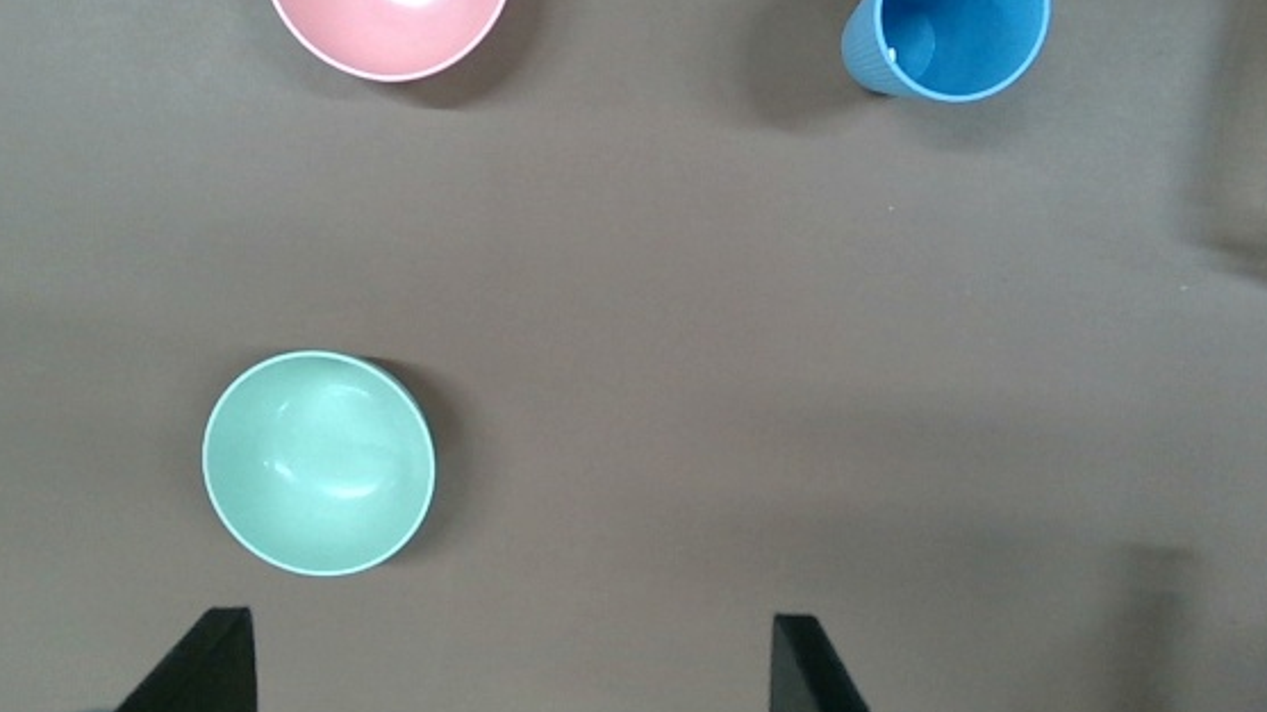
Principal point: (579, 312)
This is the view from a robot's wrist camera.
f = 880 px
- What is the position of the blue cup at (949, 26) expressed in the camera frame? Axes: x right, y down, z forward. Answer in centimetres.
= (20.9, -16.1, 49.3)
